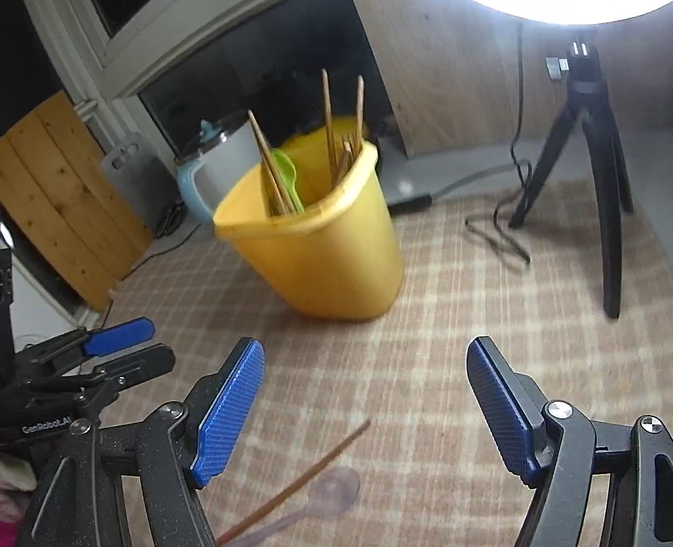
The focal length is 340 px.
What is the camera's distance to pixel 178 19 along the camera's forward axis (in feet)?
1.494

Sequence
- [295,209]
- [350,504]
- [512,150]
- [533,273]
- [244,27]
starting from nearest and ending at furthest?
1. [350,504]
2. [533,273]
3. [295,209]
4. [512,150]
5. [244,27]

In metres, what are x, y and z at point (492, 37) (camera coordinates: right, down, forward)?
(0.200, -0.309, 0.337)

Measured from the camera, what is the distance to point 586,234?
27.4 cm

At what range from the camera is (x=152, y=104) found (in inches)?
27.28

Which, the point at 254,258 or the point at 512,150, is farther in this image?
the point at 512,150

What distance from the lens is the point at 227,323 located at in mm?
417

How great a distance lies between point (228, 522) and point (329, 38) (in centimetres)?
68.8

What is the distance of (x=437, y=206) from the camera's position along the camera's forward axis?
0.399 metres

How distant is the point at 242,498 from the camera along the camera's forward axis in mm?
250

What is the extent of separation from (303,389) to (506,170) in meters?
0.359

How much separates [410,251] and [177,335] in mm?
336

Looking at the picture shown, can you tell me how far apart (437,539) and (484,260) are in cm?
25.4

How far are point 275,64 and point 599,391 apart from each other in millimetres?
689

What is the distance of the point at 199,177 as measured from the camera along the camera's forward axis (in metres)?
0.514

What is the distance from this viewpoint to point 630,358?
18.4 centimetres

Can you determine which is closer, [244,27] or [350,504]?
[350,504]

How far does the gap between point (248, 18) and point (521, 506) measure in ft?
2.485

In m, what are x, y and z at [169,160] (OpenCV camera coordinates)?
(-0.440, -0.283, 0.785)

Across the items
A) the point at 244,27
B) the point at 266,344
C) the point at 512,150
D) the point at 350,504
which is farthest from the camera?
the point at 244,27

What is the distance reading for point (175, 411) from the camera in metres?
0.080

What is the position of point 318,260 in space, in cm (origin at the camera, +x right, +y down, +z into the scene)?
(-1.4, -1.0, 26.8)
